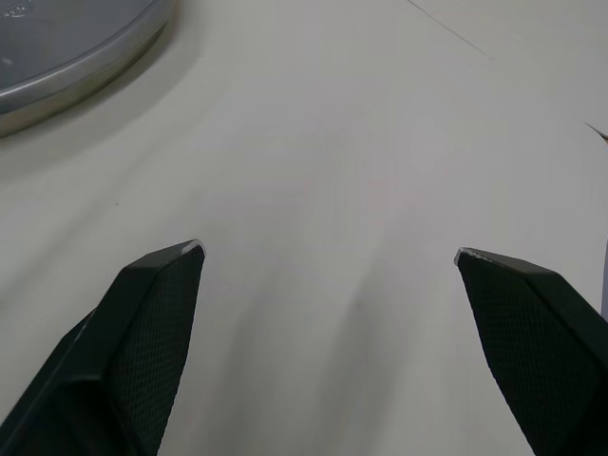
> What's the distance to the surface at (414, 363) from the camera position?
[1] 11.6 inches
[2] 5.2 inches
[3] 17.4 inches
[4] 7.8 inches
[2] 5.2 inches
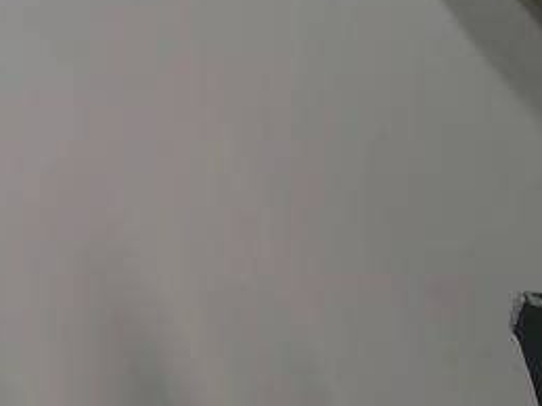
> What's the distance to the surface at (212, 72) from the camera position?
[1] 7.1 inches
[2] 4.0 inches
[1] 7.1 inches
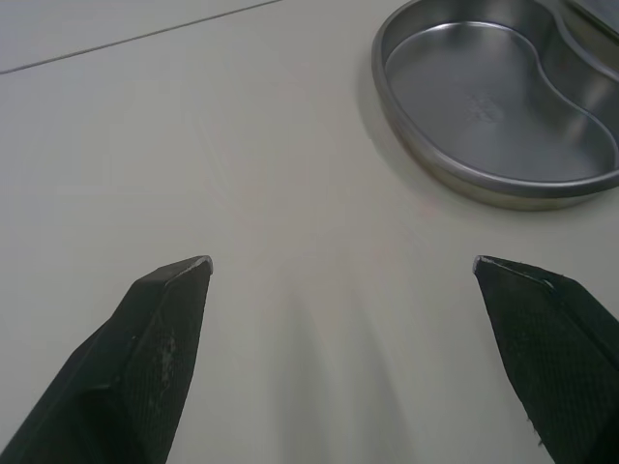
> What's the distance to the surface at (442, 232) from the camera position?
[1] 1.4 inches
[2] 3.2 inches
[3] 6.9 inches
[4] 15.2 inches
[3] 6.9 inches
